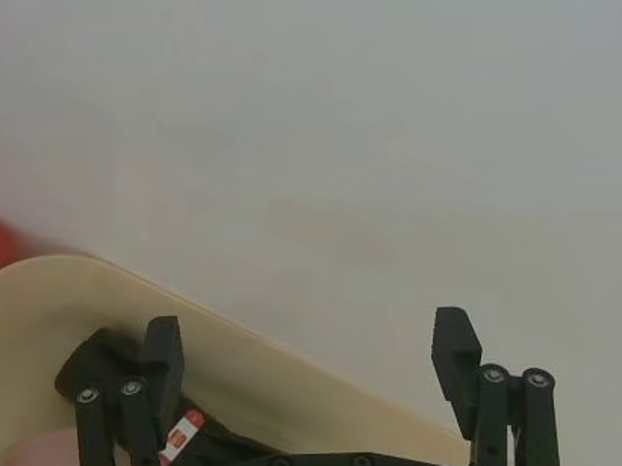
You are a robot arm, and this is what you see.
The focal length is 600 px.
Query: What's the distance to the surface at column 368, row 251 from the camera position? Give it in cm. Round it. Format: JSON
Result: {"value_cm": 25}
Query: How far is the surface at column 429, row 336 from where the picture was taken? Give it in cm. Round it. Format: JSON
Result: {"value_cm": 27}
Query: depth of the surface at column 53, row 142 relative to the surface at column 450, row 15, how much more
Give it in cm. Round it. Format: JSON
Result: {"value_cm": 9}
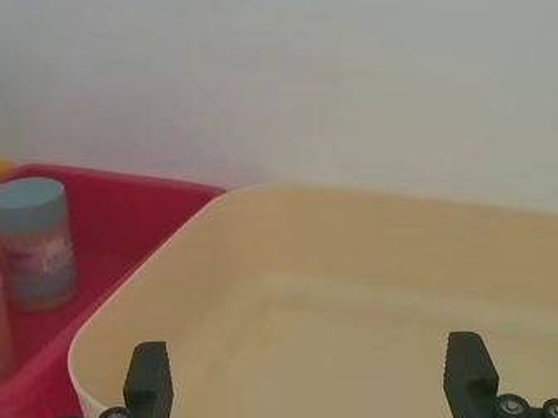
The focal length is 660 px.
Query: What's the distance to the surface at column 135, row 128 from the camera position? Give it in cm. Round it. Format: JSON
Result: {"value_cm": 48}
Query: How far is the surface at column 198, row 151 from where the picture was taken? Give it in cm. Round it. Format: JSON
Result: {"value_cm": 47}
